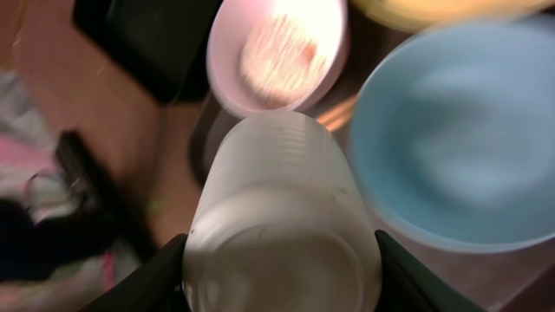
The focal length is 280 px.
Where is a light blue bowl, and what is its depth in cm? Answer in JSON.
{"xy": [453, 129], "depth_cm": 18.8}
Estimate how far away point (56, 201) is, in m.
0.399
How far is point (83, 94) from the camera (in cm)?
46.2
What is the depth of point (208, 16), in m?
0.309
